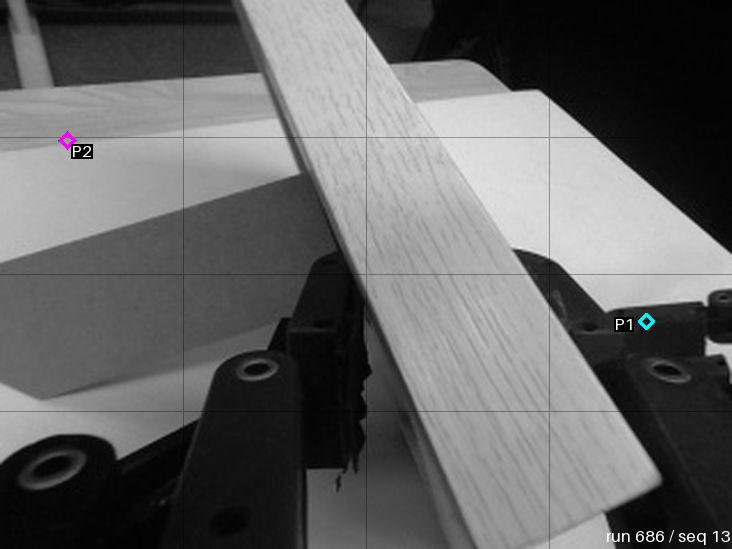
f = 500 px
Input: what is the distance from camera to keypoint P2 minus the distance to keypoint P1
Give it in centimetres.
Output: 16 cm
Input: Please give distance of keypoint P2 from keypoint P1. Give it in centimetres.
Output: 37 cm
